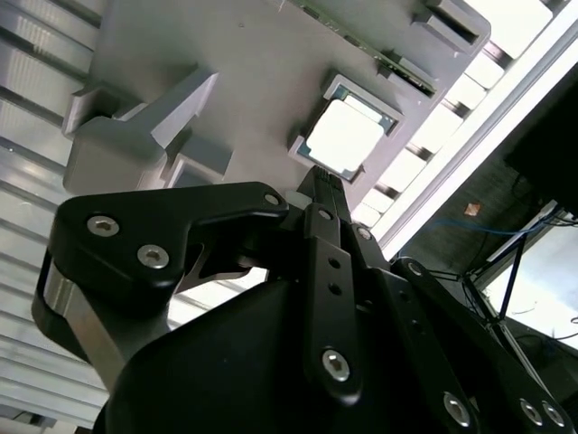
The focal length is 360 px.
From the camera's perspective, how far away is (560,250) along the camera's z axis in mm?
1189

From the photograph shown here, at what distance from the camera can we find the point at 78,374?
422 mm

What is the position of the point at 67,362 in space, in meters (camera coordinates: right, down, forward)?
(-0.256, 0.170, 0.409)

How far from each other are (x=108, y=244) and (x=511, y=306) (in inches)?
62.04

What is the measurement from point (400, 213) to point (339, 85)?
0.413 ft

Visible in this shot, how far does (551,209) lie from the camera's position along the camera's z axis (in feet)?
3.204

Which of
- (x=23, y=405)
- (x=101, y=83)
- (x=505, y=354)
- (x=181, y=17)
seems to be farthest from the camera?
(x=23, y=405)

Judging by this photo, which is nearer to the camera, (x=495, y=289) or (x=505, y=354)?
(x=505, y=354)

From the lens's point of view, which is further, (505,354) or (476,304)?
(476,304)

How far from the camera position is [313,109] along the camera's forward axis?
251 millimetres

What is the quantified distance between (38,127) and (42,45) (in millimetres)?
60

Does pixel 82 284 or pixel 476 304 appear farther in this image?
pixel 476 304

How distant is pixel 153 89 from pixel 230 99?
5.4 cm

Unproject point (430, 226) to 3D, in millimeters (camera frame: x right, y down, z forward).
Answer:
(532, 43, 1331)

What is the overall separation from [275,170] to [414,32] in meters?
0.132

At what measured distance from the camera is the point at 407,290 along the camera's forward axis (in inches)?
3.86

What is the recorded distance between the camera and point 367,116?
239 mm

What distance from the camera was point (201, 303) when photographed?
36.1 centimetres

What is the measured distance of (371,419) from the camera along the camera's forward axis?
0.064 metres

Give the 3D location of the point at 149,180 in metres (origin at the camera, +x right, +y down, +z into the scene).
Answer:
(-0.050, -0.013, 0.129)

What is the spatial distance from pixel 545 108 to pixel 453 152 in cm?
109.1

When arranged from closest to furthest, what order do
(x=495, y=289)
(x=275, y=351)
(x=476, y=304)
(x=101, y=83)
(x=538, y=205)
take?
1. (x=275, y=351)
2. (x=101, y=83)
3. (x=538, y=205)
4. (x=476, y=304)
5. (x=495, y=289)

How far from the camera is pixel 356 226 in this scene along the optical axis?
5.26 inches
